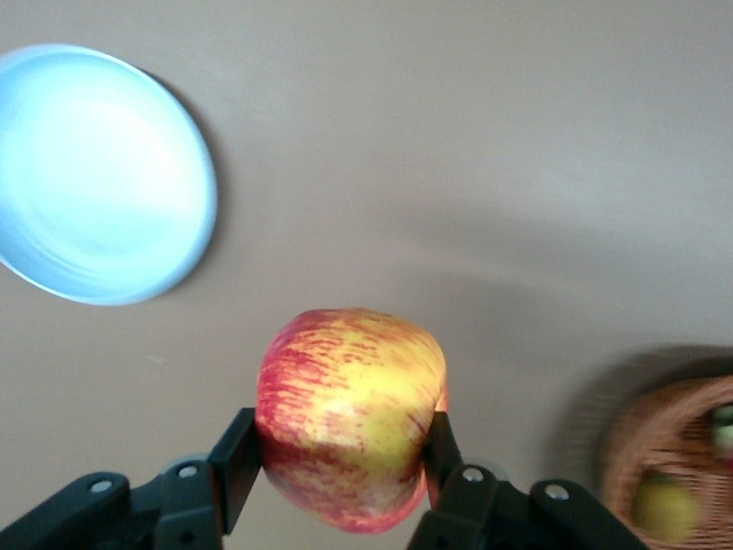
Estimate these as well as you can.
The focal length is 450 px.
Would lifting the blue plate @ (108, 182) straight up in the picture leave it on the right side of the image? No
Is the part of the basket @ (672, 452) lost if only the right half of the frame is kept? No
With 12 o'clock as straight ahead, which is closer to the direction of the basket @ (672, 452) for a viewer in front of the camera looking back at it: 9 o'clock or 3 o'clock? 9 o'clock
